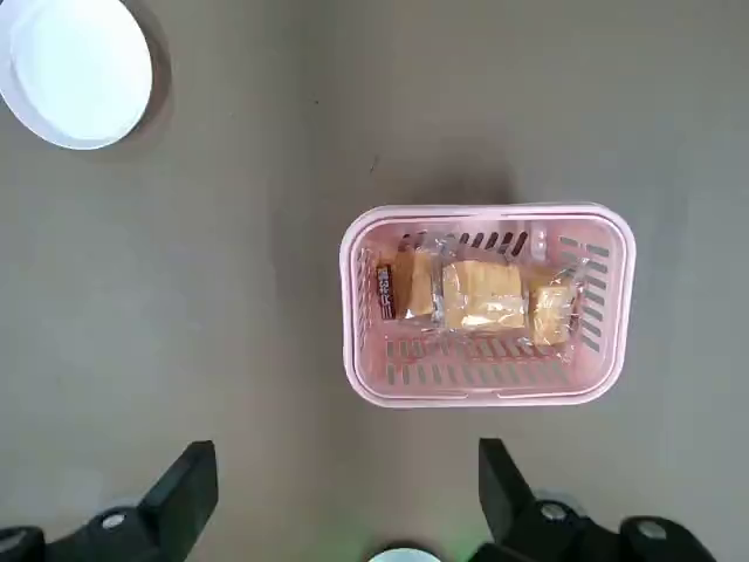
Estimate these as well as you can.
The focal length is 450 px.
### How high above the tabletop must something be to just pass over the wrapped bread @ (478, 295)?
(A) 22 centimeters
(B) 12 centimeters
B

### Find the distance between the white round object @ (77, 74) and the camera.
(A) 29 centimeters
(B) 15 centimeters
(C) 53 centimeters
C

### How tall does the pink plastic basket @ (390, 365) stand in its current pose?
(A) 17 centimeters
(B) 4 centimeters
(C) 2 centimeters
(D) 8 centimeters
A

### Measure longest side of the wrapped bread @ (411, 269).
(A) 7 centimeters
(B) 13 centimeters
A

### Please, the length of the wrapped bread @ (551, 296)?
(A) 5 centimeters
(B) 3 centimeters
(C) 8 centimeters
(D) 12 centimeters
C

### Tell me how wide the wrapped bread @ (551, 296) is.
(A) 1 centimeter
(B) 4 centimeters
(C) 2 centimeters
B

